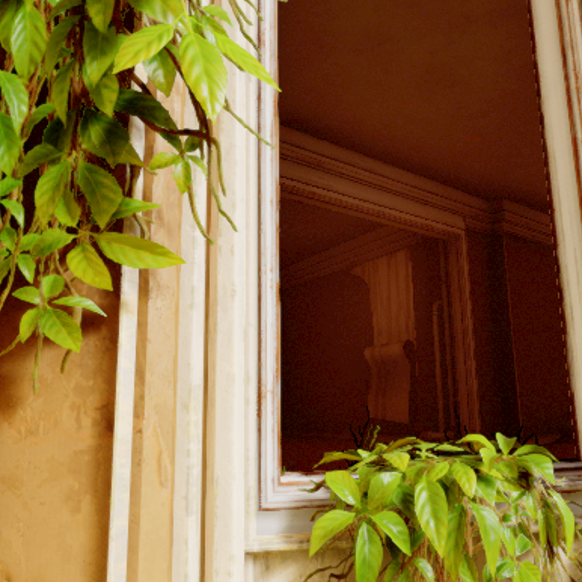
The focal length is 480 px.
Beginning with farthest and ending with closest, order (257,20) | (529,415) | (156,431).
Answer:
(529,415)
(257,20)
(156,431)

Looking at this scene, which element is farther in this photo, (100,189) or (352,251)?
(352,251)

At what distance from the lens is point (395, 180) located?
6.43m

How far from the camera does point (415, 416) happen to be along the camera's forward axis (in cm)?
768

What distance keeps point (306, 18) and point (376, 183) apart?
2.55m

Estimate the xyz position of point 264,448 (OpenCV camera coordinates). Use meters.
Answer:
(-0.07, 0.43, 1.32)

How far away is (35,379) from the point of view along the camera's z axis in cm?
100

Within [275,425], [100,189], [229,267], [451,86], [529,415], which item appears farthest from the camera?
[529,415]

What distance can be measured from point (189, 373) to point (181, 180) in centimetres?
46

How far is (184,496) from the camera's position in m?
1.14

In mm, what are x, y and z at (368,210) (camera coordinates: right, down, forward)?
(1009, -1014, 6125)

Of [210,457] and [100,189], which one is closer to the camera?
[100,189]

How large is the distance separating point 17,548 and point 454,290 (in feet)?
22.1

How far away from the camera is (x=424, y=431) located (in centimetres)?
724

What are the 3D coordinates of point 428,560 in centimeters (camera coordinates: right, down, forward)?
(35, 69, 117)

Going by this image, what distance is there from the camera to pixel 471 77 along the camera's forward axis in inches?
183

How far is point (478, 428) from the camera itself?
651 centimetres

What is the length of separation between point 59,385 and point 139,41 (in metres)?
0.72

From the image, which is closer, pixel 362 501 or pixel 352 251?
pixel 362 501

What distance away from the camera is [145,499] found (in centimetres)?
105

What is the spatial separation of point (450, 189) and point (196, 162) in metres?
6.63

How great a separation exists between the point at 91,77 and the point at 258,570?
4.02ft

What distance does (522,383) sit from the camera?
23.1 feet
